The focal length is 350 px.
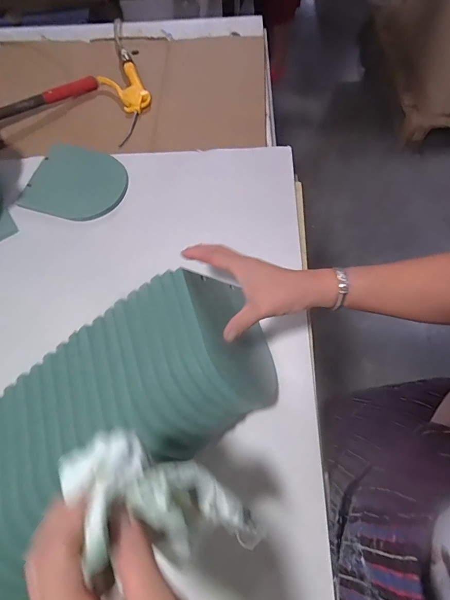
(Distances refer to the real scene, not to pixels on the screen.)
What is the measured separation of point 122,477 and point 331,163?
6.595 feet

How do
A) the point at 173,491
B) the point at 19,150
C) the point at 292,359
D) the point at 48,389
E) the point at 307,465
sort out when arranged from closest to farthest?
the point at 173,491 < the point at 48,389 < the point at 307,465 < the point at 292,359 < the point at 19,150

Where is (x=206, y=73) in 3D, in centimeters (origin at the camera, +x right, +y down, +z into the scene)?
(-3.8, -47.3, 74.1)

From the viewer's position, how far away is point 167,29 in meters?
0.880

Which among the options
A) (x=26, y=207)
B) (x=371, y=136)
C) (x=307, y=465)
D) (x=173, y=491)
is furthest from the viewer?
(x=371, y=136)

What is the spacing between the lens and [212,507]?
0.258 metres

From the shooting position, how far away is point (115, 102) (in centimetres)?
75.0

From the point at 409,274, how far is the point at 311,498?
29.4 cm

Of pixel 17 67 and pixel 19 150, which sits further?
pixel 17 67

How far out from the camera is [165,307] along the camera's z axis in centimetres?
40.6

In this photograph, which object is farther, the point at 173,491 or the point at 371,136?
the point at 371,136

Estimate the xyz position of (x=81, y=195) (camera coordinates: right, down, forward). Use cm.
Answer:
(-25.7, -18.6, 63.4)

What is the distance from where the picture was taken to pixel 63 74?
83.7 centimetres

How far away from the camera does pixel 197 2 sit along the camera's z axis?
169.5 cm

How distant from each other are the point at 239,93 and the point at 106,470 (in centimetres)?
76.1

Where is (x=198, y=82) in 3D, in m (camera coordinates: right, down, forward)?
(-0.055, -0.451, 0.736)

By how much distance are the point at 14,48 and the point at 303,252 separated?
0.867 metres

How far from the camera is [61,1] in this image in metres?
1.686

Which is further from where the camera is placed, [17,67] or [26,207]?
[17,67]

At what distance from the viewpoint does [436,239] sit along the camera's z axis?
194.5 centimetres

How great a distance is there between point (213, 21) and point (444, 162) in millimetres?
1556

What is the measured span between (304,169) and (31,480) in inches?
76.47

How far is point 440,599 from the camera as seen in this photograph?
0.212 m
